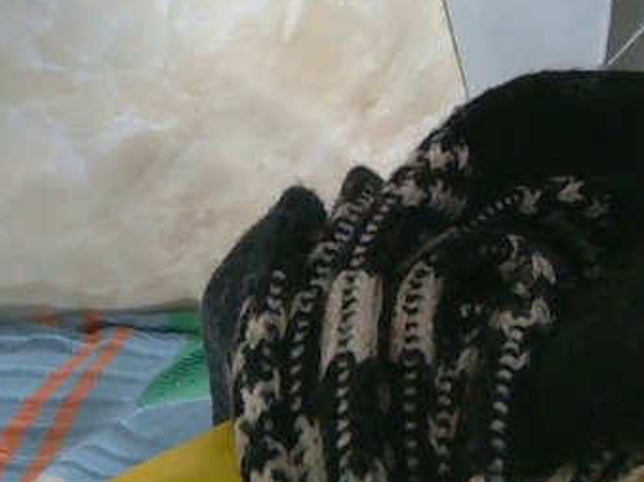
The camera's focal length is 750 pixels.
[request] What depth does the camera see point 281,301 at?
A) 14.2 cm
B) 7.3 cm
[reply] B
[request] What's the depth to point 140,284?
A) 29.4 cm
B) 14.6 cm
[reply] A
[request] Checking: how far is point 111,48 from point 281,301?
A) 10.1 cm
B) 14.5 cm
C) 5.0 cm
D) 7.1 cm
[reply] B
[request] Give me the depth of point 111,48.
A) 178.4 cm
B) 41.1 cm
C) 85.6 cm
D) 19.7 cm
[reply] D
